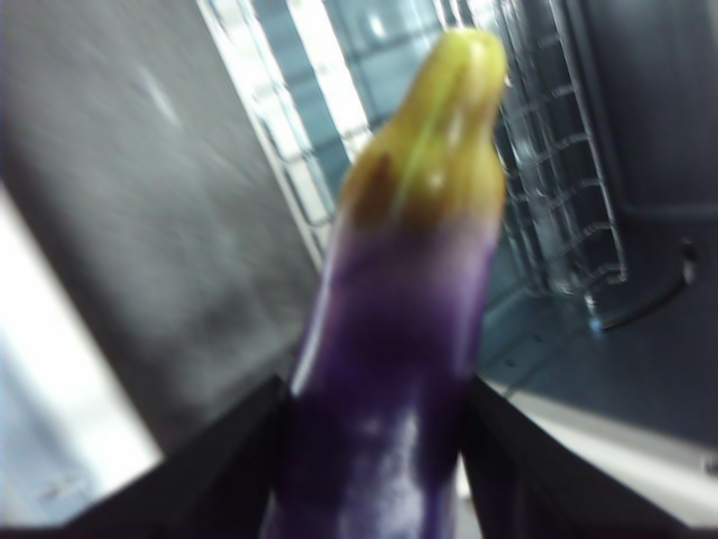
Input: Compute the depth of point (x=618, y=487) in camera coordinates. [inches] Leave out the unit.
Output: 2.9
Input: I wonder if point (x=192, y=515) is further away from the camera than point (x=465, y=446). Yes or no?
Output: No.
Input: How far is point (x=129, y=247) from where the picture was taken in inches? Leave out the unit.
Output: 8.4
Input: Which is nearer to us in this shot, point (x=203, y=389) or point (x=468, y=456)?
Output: point (x=468, y=456)
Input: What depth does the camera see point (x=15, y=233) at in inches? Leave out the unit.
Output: 7.5
